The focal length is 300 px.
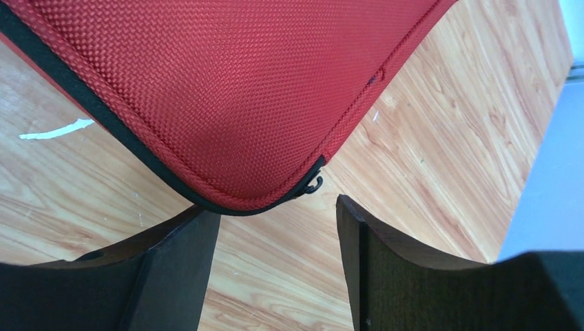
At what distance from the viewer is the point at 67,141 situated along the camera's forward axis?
0.158 meters

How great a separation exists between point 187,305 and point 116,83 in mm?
76

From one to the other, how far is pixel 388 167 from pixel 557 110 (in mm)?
523

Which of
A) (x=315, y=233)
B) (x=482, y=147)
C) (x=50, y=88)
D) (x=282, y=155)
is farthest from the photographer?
(x=482, y=147)

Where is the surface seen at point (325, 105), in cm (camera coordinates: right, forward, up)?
(1.5, 12.0, 2.4)

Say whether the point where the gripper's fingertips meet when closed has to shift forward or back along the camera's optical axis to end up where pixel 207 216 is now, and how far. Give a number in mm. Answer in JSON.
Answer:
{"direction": "back", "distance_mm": 23}

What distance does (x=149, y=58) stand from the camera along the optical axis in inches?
3.25

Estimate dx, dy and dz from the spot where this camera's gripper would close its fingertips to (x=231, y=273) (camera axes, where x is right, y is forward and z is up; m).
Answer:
(-0.037, 0.068, -0.061)

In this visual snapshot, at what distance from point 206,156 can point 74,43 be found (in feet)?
0.148

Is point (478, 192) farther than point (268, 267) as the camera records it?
Yes

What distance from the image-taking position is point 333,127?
0.127m

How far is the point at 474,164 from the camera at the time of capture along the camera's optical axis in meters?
0.399

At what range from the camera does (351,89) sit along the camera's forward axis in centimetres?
12.8

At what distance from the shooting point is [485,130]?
40.6 centimetres

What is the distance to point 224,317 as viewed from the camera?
0.715ft

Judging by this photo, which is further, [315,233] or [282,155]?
[315,233]

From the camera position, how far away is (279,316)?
9.65 inches

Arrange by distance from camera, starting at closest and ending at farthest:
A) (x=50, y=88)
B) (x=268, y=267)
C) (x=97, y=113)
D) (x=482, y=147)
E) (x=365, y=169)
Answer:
(x=97, y=113)
(x=50, y=88)
(x=268, y=267)
(x=365, y=169)
(x=482, y=147)

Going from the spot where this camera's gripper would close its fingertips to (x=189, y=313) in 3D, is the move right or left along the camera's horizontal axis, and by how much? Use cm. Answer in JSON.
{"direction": "left", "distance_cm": 3.0}

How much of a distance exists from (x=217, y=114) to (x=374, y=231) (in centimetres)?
6.3

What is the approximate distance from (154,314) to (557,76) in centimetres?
72.1

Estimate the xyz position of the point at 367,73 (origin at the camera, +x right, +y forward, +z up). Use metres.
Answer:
(0.035, 0.132, 0.040)

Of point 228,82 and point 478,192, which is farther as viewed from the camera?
point 478,192

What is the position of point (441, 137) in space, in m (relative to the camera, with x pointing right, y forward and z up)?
(0.181, 0.350, 0.031)

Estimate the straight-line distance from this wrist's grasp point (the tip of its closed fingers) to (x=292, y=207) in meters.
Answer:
0.095

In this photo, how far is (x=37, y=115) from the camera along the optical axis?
0.151 meters

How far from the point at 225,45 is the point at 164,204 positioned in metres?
0.129
